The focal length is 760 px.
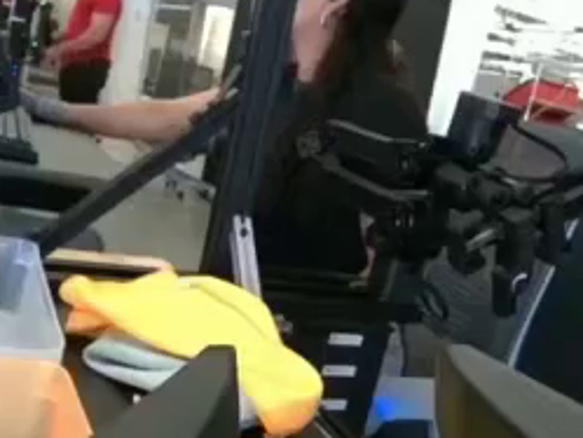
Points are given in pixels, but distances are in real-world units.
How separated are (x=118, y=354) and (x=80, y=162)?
0.668m

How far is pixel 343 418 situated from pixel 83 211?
0.414 m

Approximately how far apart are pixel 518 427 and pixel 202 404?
3.4 centimetres

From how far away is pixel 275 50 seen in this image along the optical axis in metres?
0.783

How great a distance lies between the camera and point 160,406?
8.3 centimetres

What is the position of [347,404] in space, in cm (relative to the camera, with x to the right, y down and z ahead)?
(6.7, 22.1, 90.1)

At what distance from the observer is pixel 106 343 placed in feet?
1.970

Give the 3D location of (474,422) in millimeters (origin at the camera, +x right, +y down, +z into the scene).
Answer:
(22, 24, 90)

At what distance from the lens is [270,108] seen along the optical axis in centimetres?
78.9

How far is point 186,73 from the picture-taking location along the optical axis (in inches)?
167.23

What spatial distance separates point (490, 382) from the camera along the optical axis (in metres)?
0.091

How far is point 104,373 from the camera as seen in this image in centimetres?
57.1

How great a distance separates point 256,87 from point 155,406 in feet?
2.357

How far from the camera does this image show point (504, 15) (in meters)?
3.928

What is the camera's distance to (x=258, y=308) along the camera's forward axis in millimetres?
693

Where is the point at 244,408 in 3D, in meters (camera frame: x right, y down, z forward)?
(-0.034, 0.136, 0.537)
